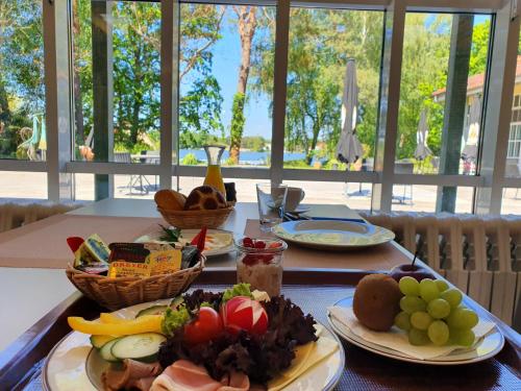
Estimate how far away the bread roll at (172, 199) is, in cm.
125.1
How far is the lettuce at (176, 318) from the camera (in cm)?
48.1
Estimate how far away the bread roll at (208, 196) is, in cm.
125.2
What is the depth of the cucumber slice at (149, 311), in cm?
55.8
